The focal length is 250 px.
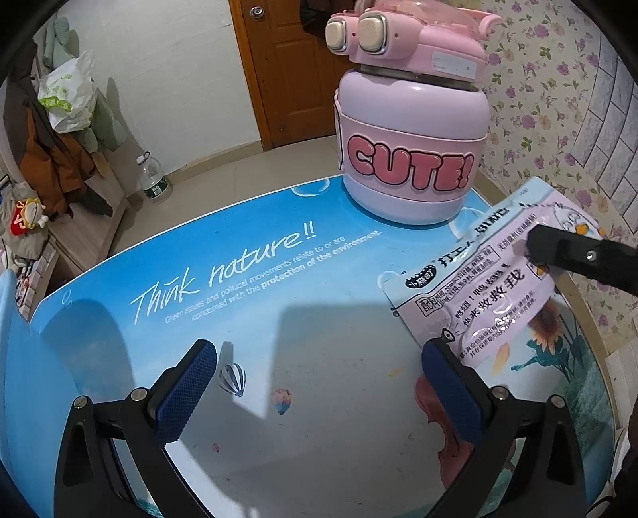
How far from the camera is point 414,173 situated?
124 mm

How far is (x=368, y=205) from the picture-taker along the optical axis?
16.5cm

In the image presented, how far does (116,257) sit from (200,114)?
4.358 ft

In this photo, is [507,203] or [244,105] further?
[244,105]

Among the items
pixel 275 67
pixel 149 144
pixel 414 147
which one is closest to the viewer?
pixel 414 147

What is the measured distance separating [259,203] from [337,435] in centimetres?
18.1

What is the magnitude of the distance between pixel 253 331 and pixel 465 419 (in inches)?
4.46

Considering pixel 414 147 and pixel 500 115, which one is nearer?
pixel 414 147

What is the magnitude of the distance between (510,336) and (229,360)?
156 mm

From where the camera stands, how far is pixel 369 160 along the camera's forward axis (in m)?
0.13

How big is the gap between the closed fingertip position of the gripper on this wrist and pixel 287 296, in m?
0.03

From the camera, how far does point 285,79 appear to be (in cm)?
104.9

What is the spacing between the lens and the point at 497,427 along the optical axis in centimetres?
4.6

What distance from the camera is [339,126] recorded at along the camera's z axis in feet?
0.47

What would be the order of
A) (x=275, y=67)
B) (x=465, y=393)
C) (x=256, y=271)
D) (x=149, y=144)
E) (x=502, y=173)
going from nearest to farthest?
(x=465, y=393) < (x=256, y=271) < (x=502, y=173) < (x=275, y=67) < (x=149, y=144)

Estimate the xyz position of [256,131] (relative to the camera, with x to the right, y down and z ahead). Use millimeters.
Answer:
(-373, -841, 1283)

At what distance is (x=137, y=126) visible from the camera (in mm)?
948

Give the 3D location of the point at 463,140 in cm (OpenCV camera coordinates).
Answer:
(8.0, -7.1, 10.4)

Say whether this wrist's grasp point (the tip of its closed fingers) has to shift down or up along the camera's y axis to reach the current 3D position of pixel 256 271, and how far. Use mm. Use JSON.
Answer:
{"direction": "up", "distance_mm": 34}

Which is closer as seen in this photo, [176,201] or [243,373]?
[243,373]

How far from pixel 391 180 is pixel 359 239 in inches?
1.85

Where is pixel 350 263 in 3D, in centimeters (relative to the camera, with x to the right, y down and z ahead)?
(2.0, -0.4, 15.2)

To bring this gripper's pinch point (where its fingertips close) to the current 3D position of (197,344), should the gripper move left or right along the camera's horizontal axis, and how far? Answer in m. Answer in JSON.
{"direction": "left", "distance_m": 0.054}

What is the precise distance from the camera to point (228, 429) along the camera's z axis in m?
0.10

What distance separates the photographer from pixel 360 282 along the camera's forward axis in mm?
143

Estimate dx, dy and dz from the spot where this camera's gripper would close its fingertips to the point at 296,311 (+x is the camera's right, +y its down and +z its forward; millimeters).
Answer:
(-12, -12, 6)

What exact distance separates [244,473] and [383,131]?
189 mm
